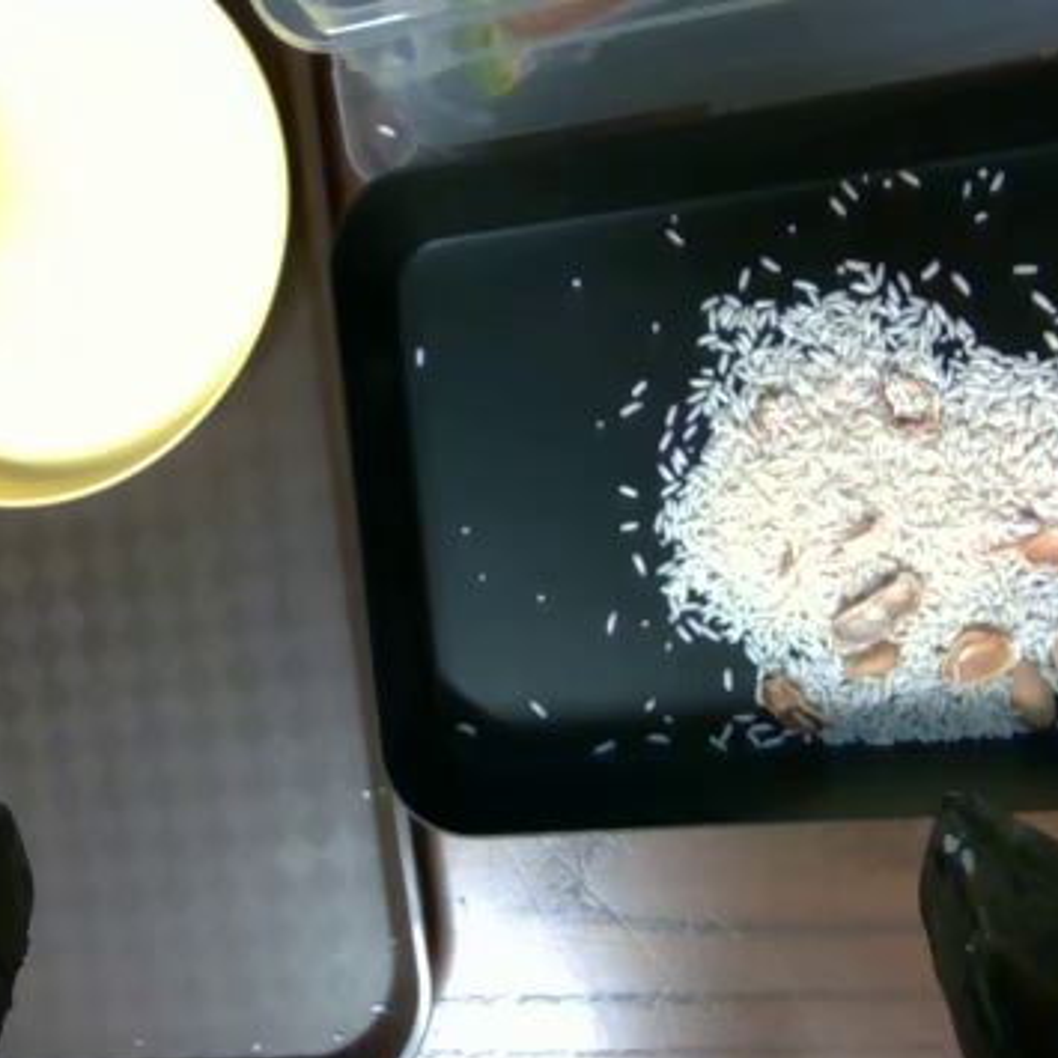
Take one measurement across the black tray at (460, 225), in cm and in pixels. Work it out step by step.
True size: about 19.1 cm
Edge pixels: (872, 94), (908, 812)
Size in the image = sqrt((908 - 872)^2 + (812 - 94)^2) = 719 px
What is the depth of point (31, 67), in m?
0.323
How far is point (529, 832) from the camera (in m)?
0.264
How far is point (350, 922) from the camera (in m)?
0.314
